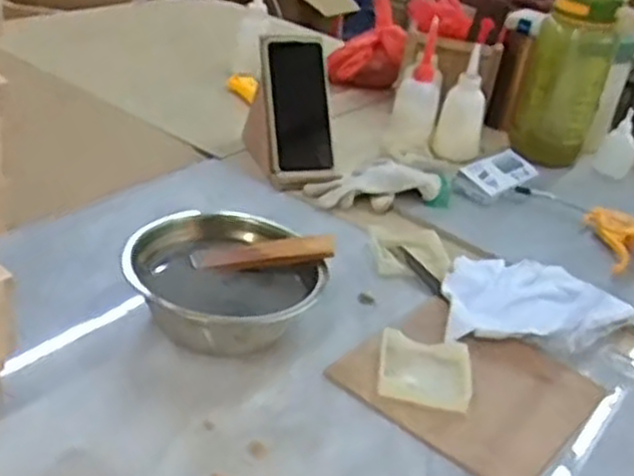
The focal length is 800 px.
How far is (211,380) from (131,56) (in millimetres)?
756

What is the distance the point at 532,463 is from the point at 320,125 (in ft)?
1.716

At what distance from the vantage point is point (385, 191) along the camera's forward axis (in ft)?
3.136

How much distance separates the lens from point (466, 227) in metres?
0.998

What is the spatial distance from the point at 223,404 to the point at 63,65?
2.652 ft

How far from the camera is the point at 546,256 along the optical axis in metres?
0.979

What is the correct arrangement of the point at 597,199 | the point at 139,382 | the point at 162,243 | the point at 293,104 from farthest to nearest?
the point at 597,199 > the point at 293,104 > the point at 162,243 > the point at 139,382

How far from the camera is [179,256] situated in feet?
2.353

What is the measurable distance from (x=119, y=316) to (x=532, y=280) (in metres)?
0.427

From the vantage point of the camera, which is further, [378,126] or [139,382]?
[378,126]

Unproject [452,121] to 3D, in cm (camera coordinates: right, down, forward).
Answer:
(19.1, -16.5, 113.0)

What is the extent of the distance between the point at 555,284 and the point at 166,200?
427 millimetres

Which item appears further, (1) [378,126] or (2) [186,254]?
(1) [378,126]

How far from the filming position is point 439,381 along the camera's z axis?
27.07 inches

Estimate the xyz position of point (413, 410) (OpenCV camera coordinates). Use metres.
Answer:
(0.077, 0.138, 0.648)

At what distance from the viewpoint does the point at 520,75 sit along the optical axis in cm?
121.5

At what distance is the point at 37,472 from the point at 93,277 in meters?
0.261

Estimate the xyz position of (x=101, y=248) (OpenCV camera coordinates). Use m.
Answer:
(-0.216, 0.011, 0.791)

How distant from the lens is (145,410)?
1.993 feet

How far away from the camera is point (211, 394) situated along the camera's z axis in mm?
634

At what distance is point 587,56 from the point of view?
1098 millimetres

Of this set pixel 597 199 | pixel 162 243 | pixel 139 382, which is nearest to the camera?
pixel 139 382

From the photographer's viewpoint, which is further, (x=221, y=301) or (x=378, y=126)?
(x=378, y=126)
